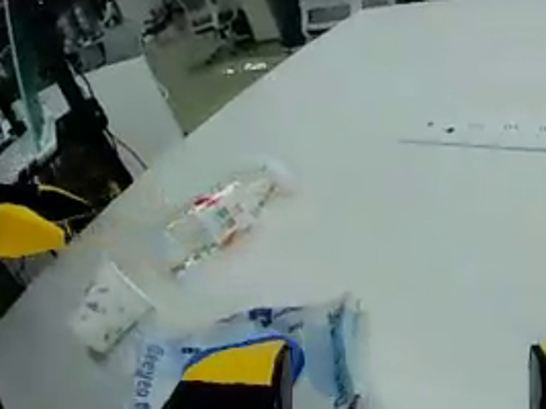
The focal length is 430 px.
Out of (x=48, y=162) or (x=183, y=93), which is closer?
(x=48, y=162)

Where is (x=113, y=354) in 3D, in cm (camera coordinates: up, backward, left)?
(-15.9, -42.2, 17.9)

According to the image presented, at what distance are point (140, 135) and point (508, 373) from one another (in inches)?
83.79

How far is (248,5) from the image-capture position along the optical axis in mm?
4241

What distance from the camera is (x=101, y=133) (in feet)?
2.563

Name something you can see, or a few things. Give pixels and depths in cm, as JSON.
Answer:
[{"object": "small white packet", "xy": [107, 303], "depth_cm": 40.7}]

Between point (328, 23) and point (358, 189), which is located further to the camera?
point (328, 23)

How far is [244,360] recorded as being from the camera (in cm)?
10.1

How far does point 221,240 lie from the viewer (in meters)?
0.472

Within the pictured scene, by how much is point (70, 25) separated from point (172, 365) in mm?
5586

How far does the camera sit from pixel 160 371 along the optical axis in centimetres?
35.7

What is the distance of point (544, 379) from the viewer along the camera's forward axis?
74 mm

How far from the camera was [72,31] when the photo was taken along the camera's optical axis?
478.2 cm

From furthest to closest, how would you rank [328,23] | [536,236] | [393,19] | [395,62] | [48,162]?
1. [328,23]
2. [393,19]
3. [395,62]
4. [48,162]
5. [536,236]

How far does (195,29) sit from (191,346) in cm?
494.2

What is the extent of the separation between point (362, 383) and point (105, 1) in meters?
5.758

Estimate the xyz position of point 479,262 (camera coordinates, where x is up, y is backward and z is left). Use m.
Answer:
(-0.050, -0.312, -0.161)

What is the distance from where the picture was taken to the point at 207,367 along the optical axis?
3.81 inches
